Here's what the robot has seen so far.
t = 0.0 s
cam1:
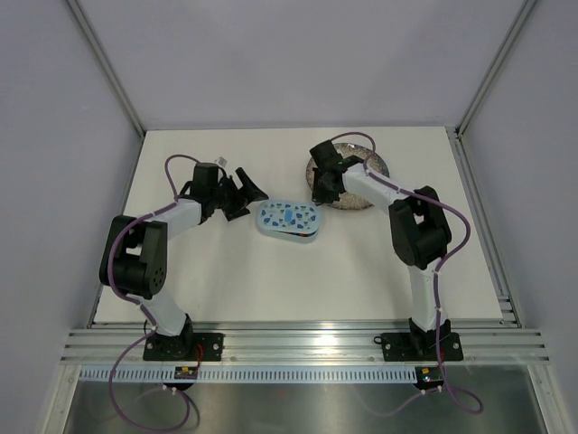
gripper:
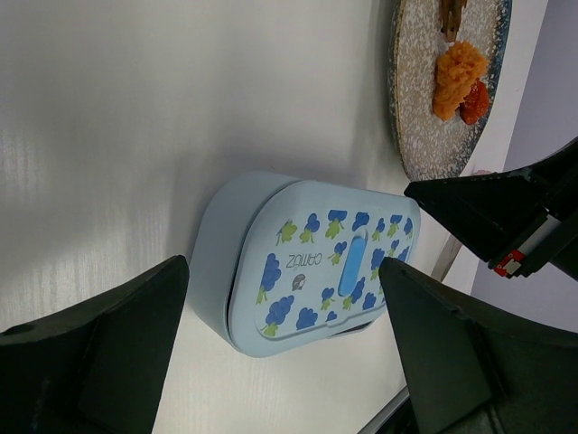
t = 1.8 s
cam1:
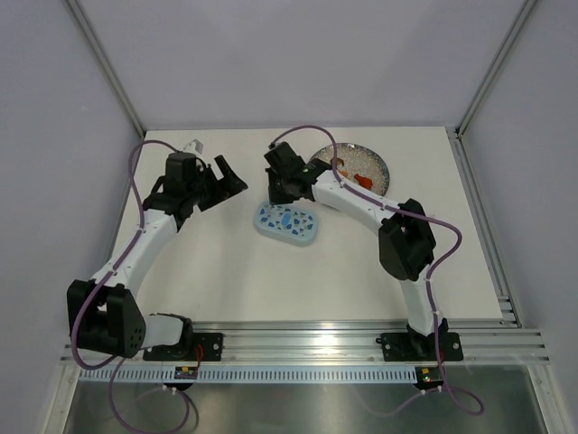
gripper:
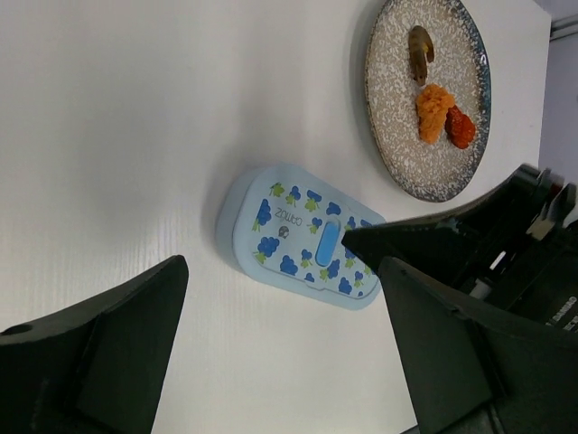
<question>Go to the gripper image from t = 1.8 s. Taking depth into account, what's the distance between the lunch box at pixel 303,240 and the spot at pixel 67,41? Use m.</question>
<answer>0.227</answer>
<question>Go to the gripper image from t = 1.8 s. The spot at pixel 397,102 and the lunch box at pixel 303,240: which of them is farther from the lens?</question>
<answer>spot at pixel 397,102</answer>
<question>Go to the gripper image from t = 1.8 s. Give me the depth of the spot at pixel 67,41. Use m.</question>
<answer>0.240</answer>
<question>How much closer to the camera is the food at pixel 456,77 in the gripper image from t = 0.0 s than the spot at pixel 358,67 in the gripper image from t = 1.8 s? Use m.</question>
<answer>0.071</answer>
